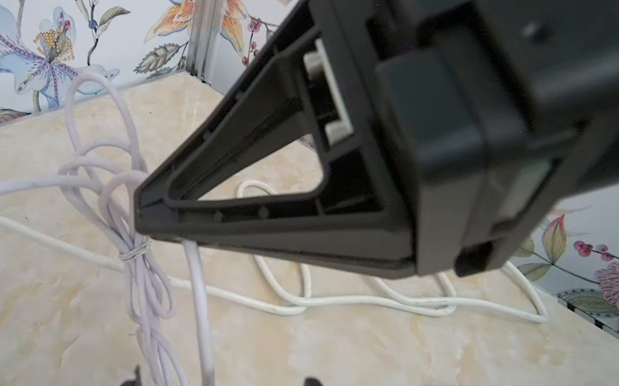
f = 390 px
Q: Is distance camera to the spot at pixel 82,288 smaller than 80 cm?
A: yes
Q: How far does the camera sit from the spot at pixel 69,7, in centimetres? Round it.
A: Maybe 45 cm.
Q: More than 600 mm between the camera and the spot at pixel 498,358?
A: no
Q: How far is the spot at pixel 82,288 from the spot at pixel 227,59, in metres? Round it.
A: Around 0.51 m, point to point.
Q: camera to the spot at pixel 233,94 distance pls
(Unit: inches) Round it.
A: That's 4 in.
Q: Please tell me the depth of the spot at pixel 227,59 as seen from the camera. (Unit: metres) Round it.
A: Looks like 0.71 m.
